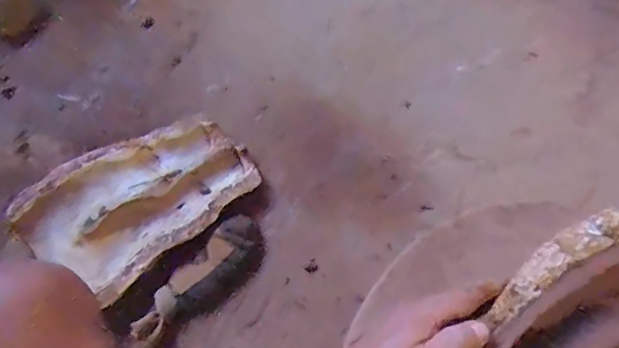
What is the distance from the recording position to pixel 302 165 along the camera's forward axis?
0.801 meters

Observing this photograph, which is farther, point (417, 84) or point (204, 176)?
point (417, 84)

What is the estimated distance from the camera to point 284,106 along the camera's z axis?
835mm

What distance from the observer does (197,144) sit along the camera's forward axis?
77.8 cm

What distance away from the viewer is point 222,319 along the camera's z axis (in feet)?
2.326

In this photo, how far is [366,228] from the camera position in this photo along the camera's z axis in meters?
0.747

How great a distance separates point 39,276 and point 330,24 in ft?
2.246

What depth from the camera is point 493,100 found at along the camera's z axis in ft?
2.668

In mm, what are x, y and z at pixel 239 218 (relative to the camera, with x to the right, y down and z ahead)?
(-108, 69, 733)

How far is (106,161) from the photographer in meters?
0.744

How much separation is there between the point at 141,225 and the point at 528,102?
0.662m

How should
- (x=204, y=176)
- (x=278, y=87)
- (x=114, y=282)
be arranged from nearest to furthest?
(x=114, y=282) → (x=204, y=176) → (x=278, y=87)

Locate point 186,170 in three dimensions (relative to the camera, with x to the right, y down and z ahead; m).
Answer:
(-0.197, -0.006, 0.759)

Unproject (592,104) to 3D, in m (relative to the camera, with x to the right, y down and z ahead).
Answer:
(0.458, -0.113, 0.766)

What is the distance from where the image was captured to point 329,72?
86.3 centimetres

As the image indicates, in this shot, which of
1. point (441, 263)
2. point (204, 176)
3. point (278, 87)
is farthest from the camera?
point (278, 87)

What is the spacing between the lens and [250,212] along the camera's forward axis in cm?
74.2

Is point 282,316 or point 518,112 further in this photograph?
point 518,112

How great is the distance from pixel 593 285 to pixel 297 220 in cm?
44.6

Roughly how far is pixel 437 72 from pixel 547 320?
0.556 meters

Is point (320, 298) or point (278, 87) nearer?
point (320, 298)

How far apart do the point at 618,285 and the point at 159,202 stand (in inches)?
23.85

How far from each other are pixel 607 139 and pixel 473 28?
0.302 meters
